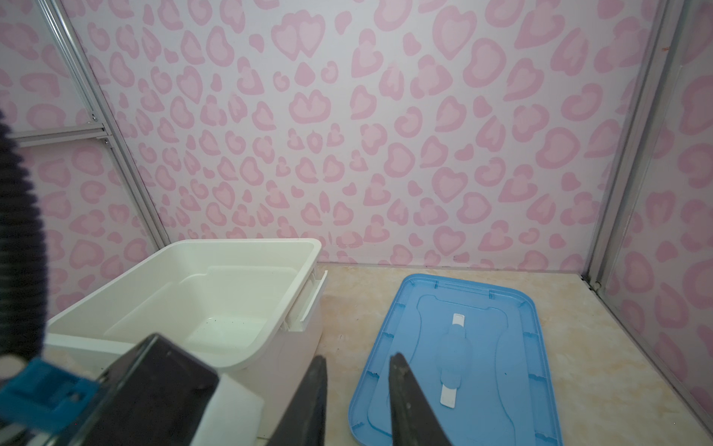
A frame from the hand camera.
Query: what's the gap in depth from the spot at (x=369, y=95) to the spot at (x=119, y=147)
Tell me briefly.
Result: Around 7.3 inches, I think.
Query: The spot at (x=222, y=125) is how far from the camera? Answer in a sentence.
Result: It's about 25.3 inches away.
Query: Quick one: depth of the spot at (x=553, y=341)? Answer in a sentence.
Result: The spot at (x=553, y=341) sits about 16.0 inches away.
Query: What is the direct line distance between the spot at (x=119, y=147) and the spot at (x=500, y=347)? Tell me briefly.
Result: About 40.8 inches.
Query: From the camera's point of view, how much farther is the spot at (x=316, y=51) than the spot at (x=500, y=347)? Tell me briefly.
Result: Just about 5.0 inches.
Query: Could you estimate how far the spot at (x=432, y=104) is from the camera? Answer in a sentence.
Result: It's roughly 20.1 inches from the lens.
